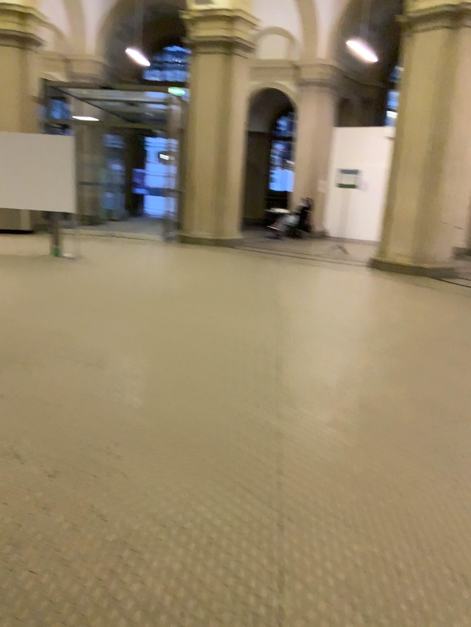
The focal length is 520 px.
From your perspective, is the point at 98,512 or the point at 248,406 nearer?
the point at 98,512

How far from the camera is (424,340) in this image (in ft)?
16.1

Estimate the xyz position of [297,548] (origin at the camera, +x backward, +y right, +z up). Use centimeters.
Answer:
(-200, 24, -93)

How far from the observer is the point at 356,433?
2969 mm

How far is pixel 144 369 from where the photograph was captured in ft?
12.5

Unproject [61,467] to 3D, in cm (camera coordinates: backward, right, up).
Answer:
(-245, -81, -76)

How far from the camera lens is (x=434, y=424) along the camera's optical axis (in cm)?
316

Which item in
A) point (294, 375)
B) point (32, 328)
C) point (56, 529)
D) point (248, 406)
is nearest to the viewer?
point (56, 529)

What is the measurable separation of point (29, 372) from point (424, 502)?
262cm

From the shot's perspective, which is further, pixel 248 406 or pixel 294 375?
pixel 294 375

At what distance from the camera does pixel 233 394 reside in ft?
11.3

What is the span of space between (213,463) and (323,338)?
8.07 feet

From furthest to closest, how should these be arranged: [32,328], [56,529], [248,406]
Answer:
1. [32,328]
2. [248,406]
3. [56,529]

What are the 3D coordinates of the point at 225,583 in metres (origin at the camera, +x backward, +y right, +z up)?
(-1.80, -0.03, -0.95)

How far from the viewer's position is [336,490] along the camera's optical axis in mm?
2402

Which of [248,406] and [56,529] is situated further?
[248,406]

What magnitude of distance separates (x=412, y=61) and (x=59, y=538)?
3.11 metres

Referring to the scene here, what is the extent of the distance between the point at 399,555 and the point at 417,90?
8.52 ft

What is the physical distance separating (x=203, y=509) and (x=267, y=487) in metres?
0.34

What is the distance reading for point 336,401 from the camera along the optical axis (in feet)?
11.2

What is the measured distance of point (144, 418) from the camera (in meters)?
3.02

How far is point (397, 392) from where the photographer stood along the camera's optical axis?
143 inches

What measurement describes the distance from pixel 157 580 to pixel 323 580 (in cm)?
58
